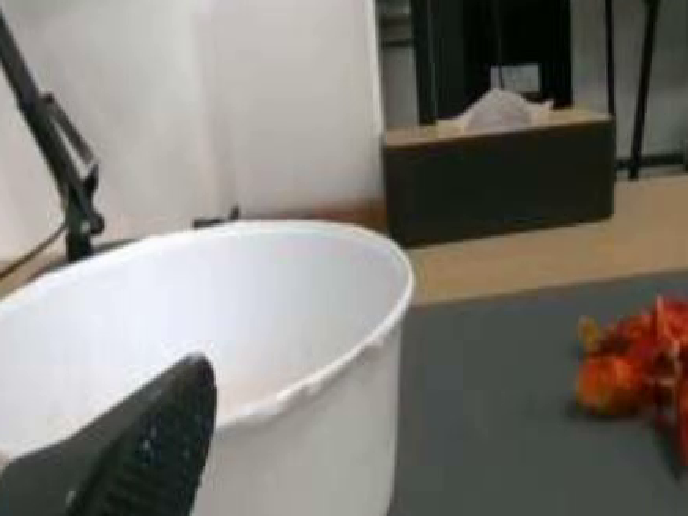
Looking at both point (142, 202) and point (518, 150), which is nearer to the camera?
point (518, 150)

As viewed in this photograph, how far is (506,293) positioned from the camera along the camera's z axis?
24.95 inches

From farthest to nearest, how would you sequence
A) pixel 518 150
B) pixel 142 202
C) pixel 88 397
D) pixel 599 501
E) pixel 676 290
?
pixel 142 202
pixel 518 150
pixel 676 290
pixel 88 397
pixel 599 501

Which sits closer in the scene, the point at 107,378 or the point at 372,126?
the point at 107,378

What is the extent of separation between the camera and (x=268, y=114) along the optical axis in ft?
2.660

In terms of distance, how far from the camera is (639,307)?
1.857 ft

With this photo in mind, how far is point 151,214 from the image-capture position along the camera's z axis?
0.875 metres

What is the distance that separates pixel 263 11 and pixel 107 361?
15.20 inches

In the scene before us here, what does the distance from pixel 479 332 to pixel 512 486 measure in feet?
0.580

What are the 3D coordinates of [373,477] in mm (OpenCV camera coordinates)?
(16, 80, 373)

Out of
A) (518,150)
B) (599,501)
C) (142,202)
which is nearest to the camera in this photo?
(599,501)

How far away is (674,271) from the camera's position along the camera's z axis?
61.7 cm

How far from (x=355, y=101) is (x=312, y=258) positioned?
1.128ft

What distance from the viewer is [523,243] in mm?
725

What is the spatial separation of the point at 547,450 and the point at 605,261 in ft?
0.876

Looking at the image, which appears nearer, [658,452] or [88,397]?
[658,452]

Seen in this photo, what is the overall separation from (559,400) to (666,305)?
0.298ft

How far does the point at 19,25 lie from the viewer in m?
0.833

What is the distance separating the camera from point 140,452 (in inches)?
3.95

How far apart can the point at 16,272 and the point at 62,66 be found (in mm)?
168

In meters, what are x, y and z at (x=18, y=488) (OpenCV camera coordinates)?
(-0.037, 0.020, 0.095)

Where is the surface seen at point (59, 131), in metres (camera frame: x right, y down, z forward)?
(-0.247, -0.083, 0.724)

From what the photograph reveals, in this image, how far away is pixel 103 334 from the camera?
47.9 centimetres
